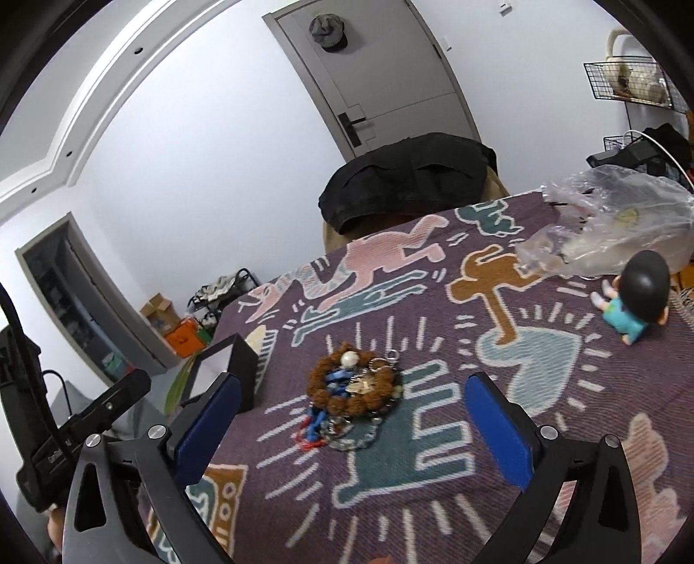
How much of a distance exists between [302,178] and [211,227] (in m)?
0.79

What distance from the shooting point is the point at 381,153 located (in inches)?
26.37

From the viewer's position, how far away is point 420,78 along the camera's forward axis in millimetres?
1183

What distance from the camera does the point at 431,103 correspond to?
127.6cm

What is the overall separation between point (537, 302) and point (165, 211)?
2319 mm

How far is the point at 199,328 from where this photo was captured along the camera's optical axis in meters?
2.17

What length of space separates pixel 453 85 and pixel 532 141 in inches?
29.10

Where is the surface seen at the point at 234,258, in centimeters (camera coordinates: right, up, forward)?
(-90.4, 30.9, 192.7)

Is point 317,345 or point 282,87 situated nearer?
point 317,345

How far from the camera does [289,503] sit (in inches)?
7.84

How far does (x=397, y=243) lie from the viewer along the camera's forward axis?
0.48m

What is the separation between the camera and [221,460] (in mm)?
273

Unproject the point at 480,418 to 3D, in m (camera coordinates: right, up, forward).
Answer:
(0.051, -0.047, 0.089)

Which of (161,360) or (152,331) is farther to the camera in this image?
(161,360)

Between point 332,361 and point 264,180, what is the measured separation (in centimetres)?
165.7

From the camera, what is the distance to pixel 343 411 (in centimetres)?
23.6

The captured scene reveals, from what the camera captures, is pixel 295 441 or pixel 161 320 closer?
pixel 295 441

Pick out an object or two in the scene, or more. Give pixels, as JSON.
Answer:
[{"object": "black box", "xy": [232, 369]}, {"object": "small doll", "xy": [633, 295]}]
